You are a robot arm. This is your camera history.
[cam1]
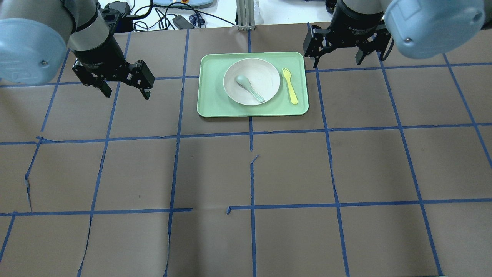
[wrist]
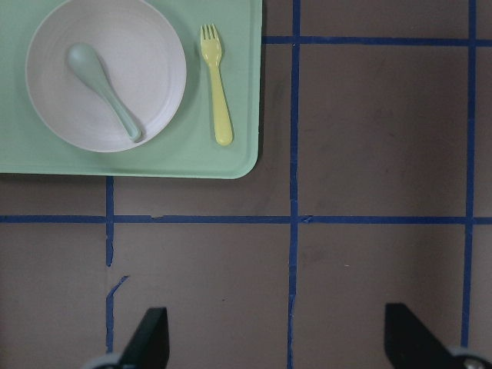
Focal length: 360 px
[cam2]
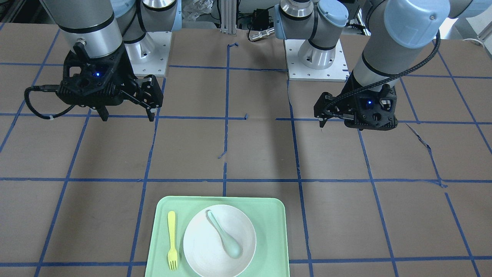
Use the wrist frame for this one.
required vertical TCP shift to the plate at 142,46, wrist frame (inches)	8.1 up
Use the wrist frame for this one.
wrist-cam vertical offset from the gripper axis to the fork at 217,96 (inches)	5.5 up
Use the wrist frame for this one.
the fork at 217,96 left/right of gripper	left
